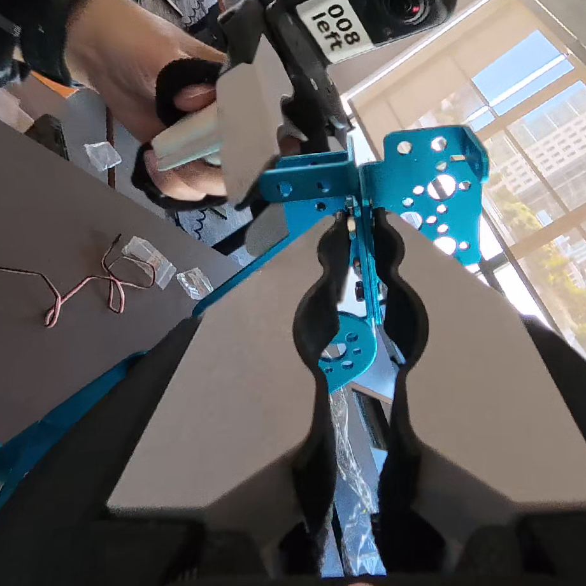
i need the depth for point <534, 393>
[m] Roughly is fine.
roughly 0.08 metres
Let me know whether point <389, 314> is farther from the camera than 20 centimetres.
no
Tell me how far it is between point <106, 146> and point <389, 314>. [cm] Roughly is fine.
roughly 137 centimetres
